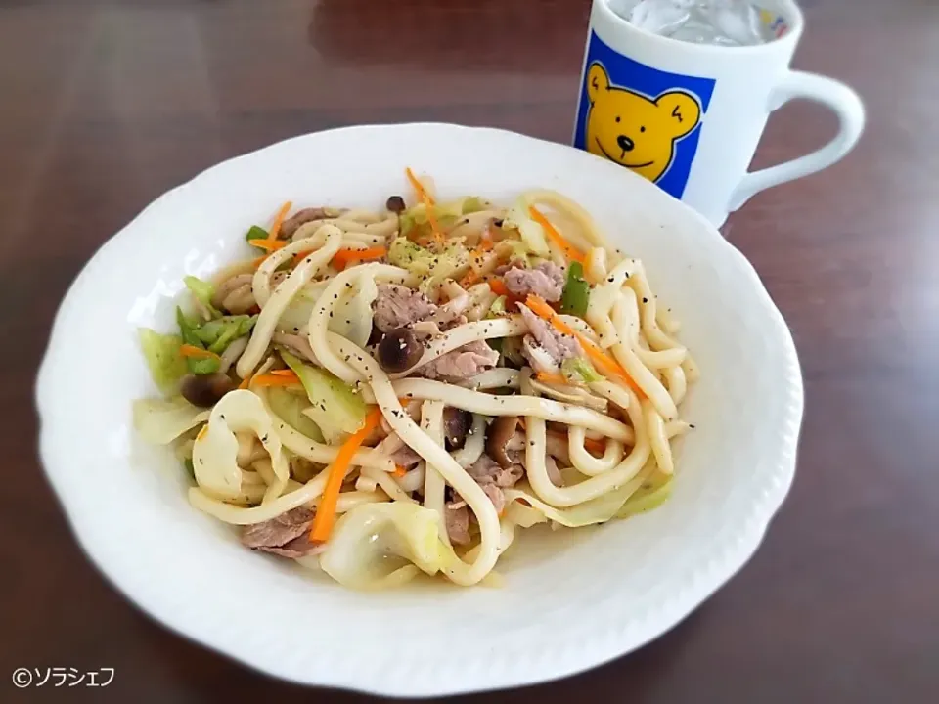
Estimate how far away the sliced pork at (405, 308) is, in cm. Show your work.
Edges: (373, 309), (437, 309)
Actual size ~ 2.3 cm
Apparent size = 437 - 373 = 64 px
Focal length ~ 740 px
Depth = focal length * actual size / apparent size = 740 * 2.3 / 64 = 26.6 cm
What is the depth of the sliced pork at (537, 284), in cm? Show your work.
Edges: (503, 275), (563, 286)
Actual size ~ 2.3 cm
Apparent size = sqrt((563 - 503)**2 + (286 - 275)**2) = 61 px
Depth = focal length * actual size / apparent size = 740 * 2.3 / 61 = 27.9 cm
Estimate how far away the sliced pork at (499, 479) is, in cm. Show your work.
Edges: (474, 462), (513, 487)
Actual size ~ 1.6 cm
Apparent size = sqrt((513 - 474)**2 + (487 - 462)**2) = 46 px
Depth = focal length * actual size / apparent size = 740 * 1.6 / 46 = 25.7 cm
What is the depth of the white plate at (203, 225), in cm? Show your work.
Edges: (38, 407), (803, 407)
Actual size ~ 23.1 cm
Apparent size = 803 - 38 = 765 px
Depth = focal length * actual size / apparent size = 740 * 23.1 / 765 = 22.3 cm
